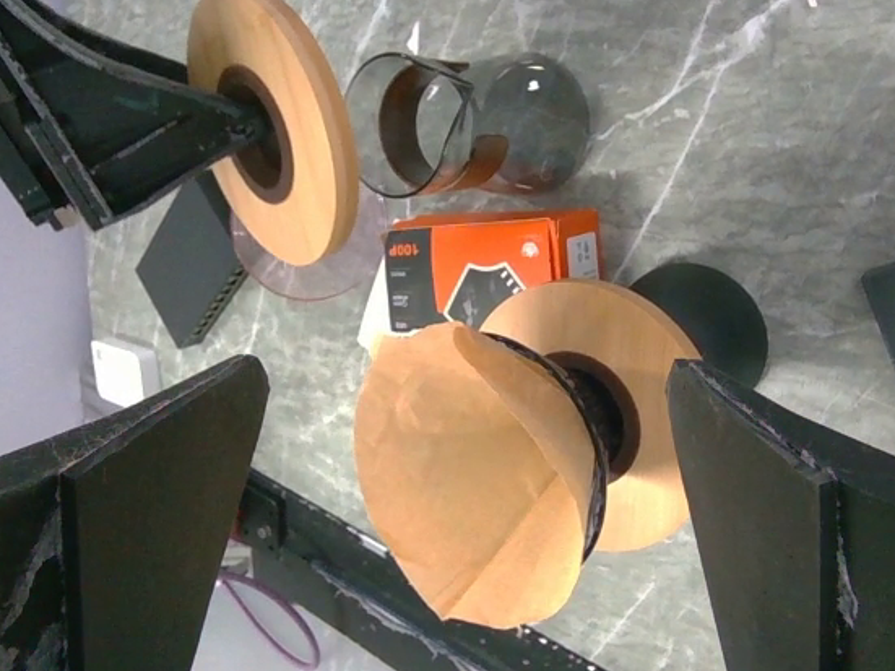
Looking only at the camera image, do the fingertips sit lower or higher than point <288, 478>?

Higher.

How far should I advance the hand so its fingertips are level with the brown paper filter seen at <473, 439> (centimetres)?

5.6 centimetres.

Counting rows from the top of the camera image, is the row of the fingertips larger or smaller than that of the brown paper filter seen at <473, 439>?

Smaller.

